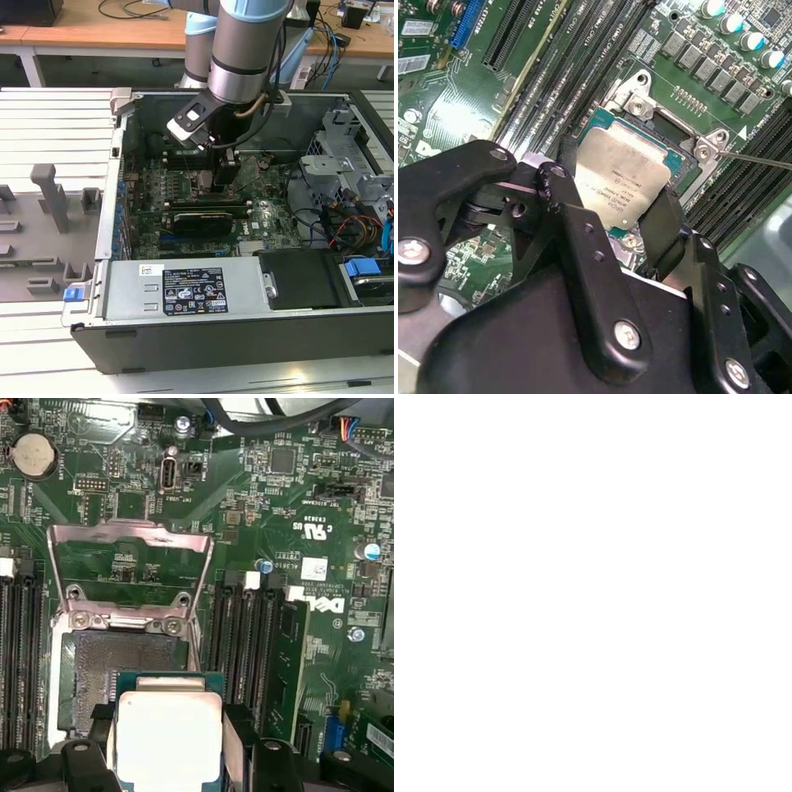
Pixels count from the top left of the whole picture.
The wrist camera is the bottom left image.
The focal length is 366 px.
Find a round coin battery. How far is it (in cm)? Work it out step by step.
Location: (34, 454)
Opposite edges: (19, 437), (50, 474)
Apparent size = √((50 − 19)² + (474 − 437)²) = 48 px
Actual size ≈ 2.3 cm
Depth = focal length × actual size / apparent size = 366 × 2.3 / 48 = 17.5 cm
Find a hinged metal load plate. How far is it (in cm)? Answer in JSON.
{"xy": [132, 536], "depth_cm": 18.8}
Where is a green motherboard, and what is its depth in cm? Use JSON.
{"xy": [269, 518], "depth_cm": 18.9}
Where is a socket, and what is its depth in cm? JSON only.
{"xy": [99, 659], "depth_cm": 18.8}
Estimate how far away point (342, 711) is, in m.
0.191
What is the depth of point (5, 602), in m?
0.187
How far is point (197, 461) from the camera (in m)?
0.178
